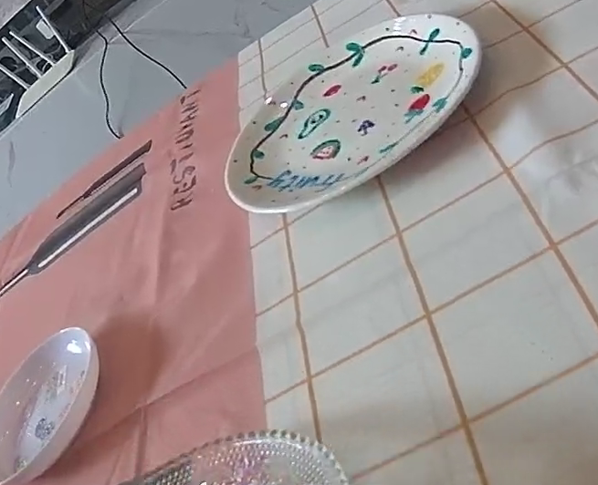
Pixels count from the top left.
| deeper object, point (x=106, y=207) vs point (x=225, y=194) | point (x=106, y=207) |
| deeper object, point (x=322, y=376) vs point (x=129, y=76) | point (x=129, y=76) |
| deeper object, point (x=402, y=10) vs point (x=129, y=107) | point (x=129, y=107) |
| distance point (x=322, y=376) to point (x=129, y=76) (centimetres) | 136.9 |
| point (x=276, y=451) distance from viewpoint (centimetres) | 17.9 |
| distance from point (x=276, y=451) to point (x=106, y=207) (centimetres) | 32.4 |
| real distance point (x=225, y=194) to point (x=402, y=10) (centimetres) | 16.0 |
